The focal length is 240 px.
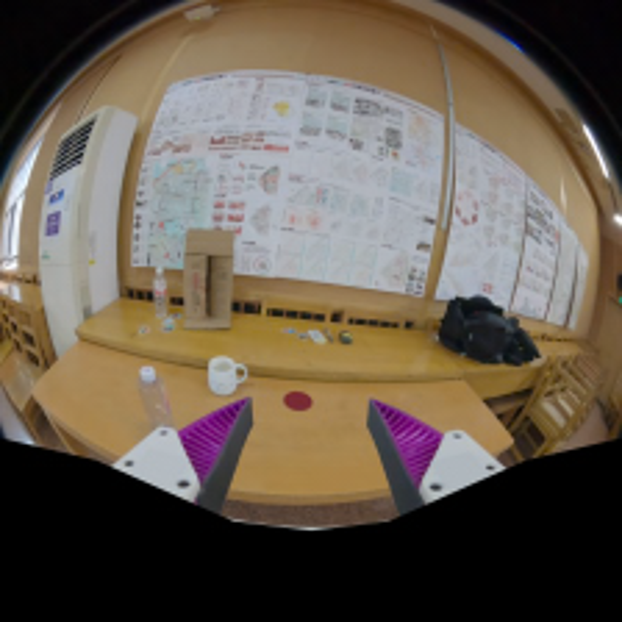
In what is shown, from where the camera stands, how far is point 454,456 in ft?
0.240

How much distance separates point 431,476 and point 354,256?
1.182m

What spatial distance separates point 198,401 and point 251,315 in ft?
1.995

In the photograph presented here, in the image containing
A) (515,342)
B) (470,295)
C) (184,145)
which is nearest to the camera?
(184,145)

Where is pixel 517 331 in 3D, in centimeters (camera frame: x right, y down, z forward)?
(114.8, 12.1, 96.6)

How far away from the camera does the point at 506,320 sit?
3.151 feet

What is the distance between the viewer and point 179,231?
106.1 cm

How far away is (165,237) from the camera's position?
106.0cm

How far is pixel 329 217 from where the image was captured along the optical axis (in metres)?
1.112

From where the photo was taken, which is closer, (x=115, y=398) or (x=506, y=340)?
(x=115, y=398)

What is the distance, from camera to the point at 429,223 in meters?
1.149

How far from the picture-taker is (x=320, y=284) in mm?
1232

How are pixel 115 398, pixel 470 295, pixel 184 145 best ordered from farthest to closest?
1. pixel 470 295
2. pixel 184 145
3. pixel 115 398

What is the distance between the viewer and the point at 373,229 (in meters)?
1.144

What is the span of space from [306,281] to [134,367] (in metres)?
0.888

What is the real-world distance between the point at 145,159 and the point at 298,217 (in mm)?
958

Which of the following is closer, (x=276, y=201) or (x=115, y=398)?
(x=115, y=398)

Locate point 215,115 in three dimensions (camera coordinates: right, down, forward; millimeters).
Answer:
(-495, -1002, 855)

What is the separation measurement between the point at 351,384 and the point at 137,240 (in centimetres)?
129.7

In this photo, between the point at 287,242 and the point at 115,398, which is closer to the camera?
the point at 115,398

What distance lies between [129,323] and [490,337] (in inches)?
67.66

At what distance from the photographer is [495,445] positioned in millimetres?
541

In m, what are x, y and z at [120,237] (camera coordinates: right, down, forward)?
(-1.092, -0.416, 1.012)
